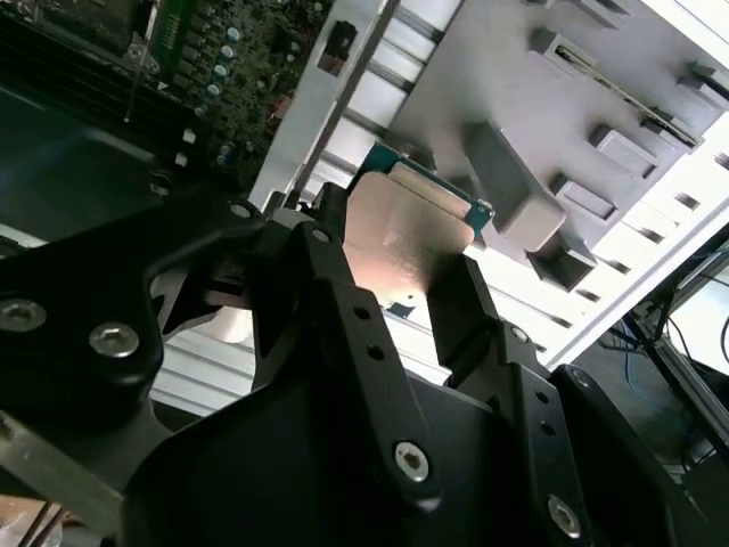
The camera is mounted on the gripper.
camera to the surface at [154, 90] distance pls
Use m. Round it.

0.33 metres.

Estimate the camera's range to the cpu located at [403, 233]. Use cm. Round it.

Roughly 15 centimetres.

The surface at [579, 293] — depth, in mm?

Approximately 455 millimetres.

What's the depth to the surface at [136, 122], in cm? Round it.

I'd estimate 34 centimetres.

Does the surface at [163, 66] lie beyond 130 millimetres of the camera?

yes

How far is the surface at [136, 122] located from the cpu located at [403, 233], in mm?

Just about 286 millimetres.

